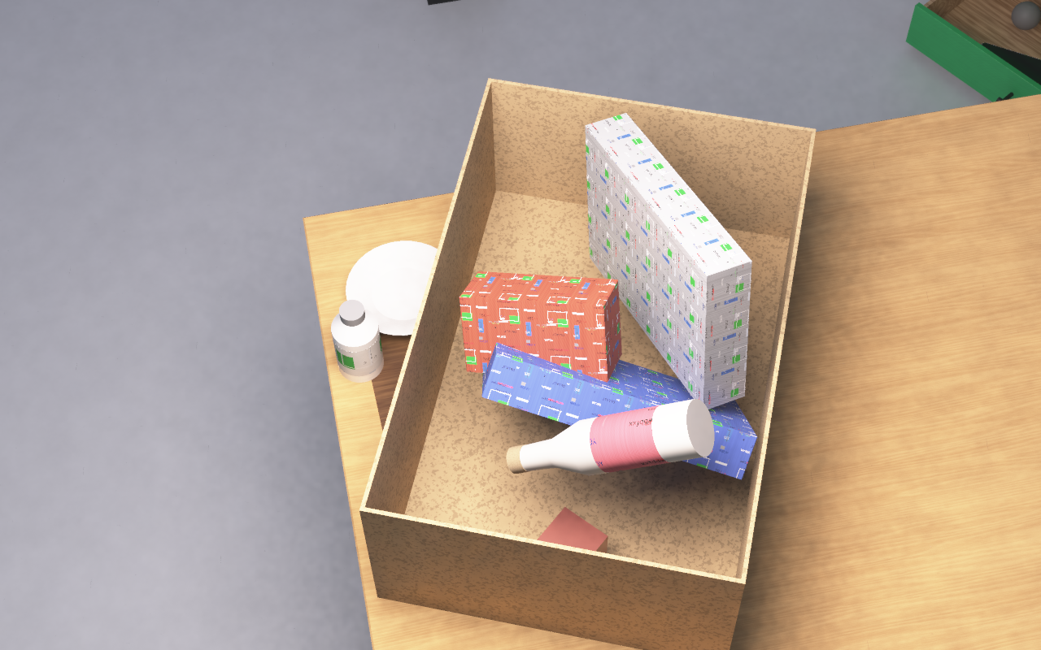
Input: Checking: how far is the box at (668, 260) from my camera right now? Answer in a sentence.
Output: The box at (668, 260) lies at roughly 6 feet from the camera.
Input: How far is the plate at (392, 283) from me, looking through this camera? Answer in a sentence.
Output: Looking through the camera, the plate at (392, 283) is about 7 feet away.
Input: How far off is the box at (668, 260) from the surface at (605, 89)? Answer in a sentence.
Output: The vector from the surface at (605, 89) to the box at (668, 260) has a length of 5 feet.
